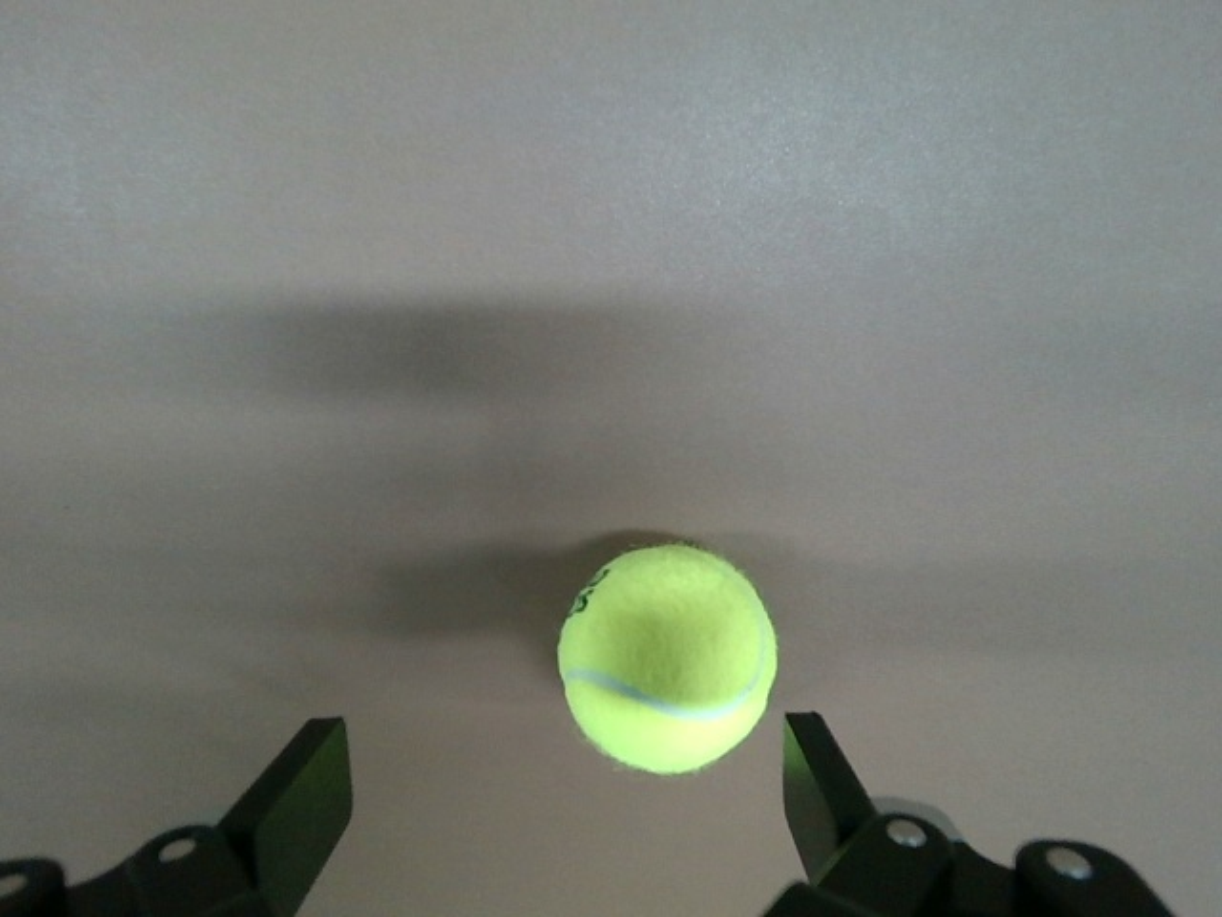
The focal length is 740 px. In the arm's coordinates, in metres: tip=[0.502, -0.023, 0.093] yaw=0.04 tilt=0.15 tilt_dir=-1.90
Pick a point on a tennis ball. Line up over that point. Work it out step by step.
Tennis ball: at (667, 656)
Going straight down, the gripper lands at: (587, 613)
Error right in the image ≈ 0.024 m
Error up in the image ≈ -0.007 m
Image right, in the arm's axes = (cos(yaw), sin(yaw)) = (cos(0.04), sin(0.04)) = (0.999, 0.040)
Image up, in the arm's axes = (-sin(yaw), cos(yaw)) = (-0.040, 0.999)
Move = error right × image right + error up × image up = 0.024 × (0.999, 0.040) + (-0.007) × (-0.040, 0.999) = (0.024, -0.006) m
Goal = tip + move = (0.502, -0.023) + (0.024, -0.006) = (0.526, -0.029) m
Distance to move = √(0.024² + (-0.006)²) = 0.025 m
Lined up before moving (within 0.02 m)? 0.025 ≥ 0.02, so no
